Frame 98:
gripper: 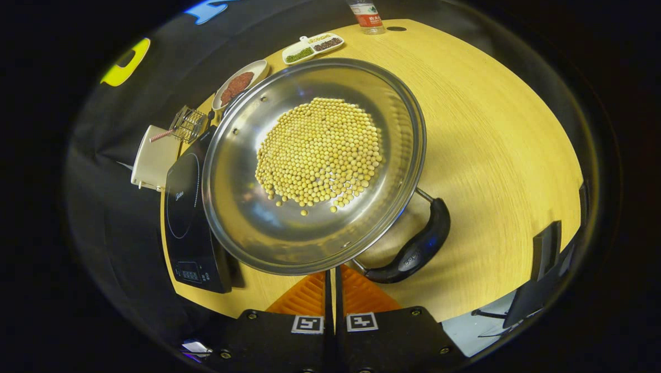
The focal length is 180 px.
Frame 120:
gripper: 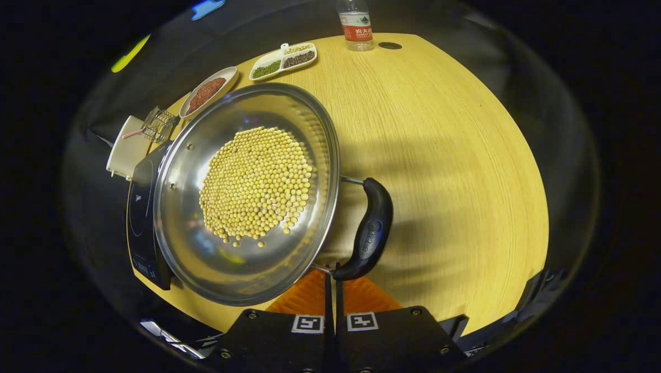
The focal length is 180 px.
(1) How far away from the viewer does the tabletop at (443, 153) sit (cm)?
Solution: around 19 centimeters
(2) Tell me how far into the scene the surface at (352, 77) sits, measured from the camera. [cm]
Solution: around 26 centimeters
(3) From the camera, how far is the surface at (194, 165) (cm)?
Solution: around 23 centimeters
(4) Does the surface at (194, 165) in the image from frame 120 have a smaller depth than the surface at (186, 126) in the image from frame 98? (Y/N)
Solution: Y
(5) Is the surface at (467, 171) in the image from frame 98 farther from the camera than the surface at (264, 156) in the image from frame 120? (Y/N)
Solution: N
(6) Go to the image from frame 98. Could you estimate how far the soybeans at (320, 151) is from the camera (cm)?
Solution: around 20 centimeters
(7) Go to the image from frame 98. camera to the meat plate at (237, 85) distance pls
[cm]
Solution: around 37 centimeters
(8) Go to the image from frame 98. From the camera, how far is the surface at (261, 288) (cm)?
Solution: around 21 centimeters
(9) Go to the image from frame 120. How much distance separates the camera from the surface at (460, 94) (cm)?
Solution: around 21 centimeters
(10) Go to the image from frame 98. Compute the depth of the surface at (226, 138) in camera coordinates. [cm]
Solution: around 23 centimeters
